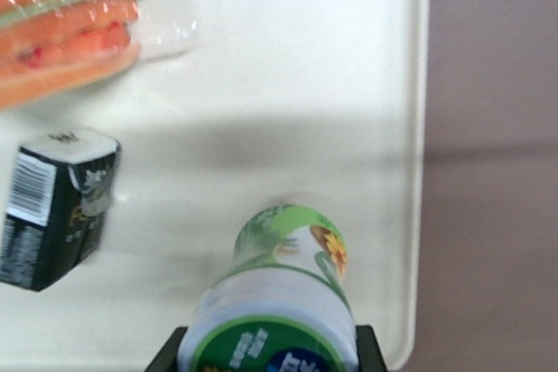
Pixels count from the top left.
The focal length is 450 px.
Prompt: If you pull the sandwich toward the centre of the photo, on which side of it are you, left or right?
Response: right

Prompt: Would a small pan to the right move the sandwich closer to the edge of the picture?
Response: yes

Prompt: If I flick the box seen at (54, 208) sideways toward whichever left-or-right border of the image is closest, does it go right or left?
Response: left

